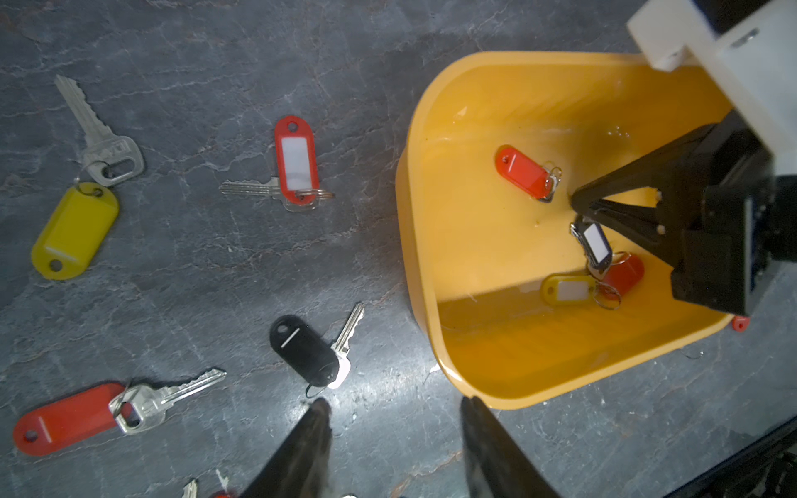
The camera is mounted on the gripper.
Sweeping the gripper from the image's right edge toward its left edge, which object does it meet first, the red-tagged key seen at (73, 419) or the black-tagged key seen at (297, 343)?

the black-tagged key

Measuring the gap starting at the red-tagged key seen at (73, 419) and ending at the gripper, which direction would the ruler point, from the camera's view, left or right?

right

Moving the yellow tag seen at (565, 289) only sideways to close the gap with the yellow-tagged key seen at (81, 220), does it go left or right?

left

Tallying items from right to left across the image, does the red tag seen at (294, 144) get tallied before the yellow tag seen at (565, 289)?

no

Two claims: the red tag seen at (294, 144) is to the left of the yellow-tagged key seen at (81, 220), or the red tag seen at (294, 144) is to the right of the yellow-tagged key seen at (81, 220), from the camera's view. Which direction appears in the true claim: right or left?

right

